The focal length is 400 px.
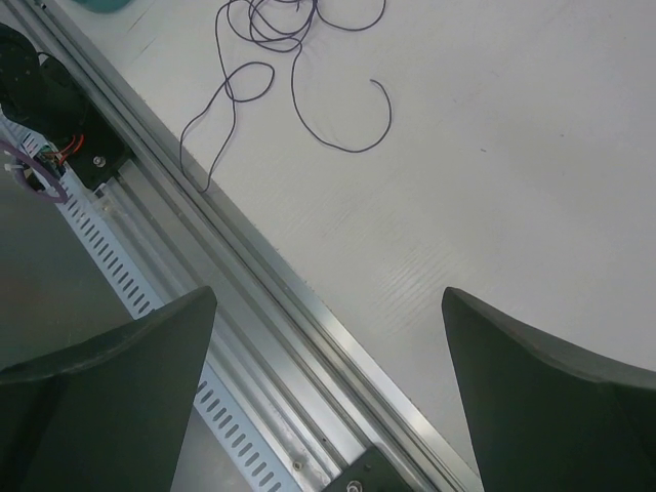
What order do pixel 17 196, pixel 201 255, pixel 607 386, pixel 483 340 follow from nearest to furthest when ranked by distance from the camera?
pixel 607 386
pixel 483 340
pixel 201 255
pixel 17 196

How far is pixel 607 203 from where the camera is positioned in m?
0.33

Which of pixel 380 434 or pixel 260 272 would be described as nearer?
pixel 380 434

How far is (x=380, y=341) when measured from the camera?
1.191 ft

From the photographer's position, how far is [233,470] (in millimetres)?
377

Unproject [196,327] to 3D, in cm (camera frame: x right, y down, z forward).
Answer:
(-4.3, 2.5, 13.0)

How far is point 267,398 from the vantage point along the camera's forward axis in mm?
379

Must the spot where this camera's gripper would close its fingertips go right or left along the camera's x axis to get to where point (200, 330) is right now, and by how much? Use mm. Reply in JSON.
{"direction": "left", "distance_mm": 42}

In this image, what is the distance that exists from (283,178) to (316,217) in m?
0.06

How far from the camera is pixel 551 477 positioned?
0.08 m

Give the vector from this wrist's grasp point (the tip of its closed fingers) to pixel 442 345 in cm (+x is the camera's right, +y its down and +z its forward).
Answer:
(10.0, 6.5, 19.9)

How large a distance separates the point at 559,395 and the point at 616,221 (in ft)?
1.07

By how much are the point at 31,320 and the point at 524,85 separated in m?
0.59

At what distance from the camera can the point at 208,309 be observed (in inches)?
5.59

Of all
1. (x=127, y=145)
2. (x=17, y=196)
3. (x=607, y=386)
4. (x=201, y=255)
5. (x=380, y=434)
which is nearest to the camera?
(x=607, y=386)

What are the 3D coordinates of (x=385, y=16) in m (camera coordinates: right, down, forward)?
(0.059, -0.243, 0.412)

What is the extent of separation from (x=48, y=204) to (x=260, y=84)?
0.30 metres

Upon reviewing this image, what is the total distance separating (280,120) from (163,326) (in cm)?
35.8

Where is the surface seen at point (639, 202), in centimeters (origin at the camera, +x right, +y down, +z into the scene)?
(25.5, -4.0, 32.6)

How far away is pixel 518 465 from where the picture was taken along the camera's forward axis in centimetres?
9.0

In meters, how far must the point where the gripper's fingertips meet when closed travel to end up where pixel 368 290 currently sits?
0.23

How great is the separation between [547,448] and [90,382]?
0.09 meters

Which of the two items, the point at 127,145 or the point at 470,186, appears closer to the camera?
the point at 470,186

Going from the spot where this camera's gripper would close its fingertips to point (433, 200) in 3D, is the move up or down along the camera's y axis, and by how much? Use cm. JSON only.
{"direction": "up", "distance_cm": 6.5}

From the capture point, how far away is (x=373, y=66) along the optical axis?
407mm

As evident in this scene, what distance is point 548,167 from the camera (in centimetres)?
34.8

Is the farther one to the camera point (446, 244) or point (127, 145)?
point (127, 145)
